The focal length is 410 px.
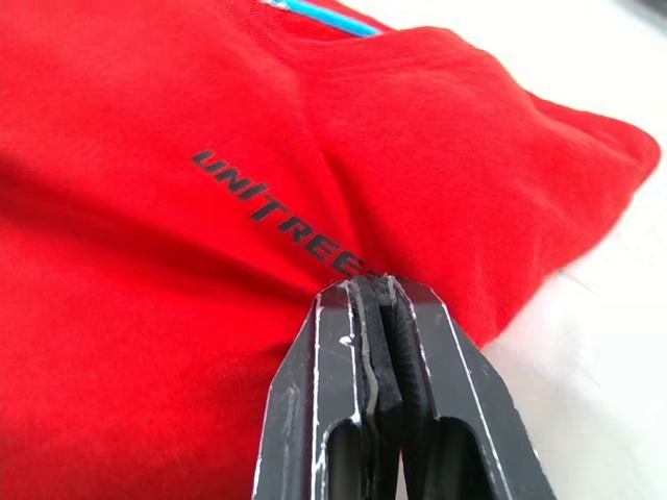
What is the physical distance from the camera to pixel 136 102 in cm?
11.2

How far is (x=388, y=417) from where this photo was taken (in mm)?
61

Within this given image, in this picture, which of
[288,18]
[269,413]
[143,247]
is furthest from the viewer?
[288,18]

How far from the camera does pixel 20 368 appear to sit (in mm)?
79

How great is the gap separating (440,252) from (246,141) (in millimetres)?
60

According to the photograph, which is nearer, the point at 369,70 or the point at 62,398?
the point at 62,398

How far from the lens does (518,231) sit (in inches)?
3.96

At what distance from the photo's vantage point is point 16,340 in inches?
3.21

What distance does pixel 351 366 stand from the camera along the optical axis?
6.3cm

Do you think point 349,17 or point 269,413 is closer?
point 269,413

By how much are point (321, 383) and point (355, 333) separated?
1.2 centimetres

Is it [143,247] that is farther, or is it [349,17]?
[349,17]

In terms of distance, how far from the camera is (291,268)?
0.101 m

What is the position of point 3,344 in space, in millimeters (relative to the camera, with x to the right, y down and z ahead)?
(-66, 19, 80)

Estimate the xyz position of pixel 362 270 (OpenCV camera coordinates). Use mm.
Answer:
(7, 6, 101)

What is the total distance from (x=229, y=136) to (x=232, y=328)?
0.174 ft

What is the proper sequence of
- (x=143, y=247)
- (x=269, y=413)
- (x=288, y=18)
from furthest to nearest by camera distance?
(x=288, y=18), (x=143, y=247), (x=269, y=413)

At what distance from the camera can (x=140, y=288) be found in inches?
3.70

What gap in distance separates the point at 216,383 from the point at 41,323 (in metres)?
0.040

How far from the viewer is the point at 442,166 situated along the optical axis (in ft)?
0.342

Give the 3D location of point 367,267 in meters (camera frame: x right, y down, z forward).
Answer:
(0.008, 0.005, 0.101)

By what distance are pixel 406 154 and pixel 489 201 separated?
0.024 metres

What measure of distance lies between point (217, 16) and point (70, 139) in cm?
5.9
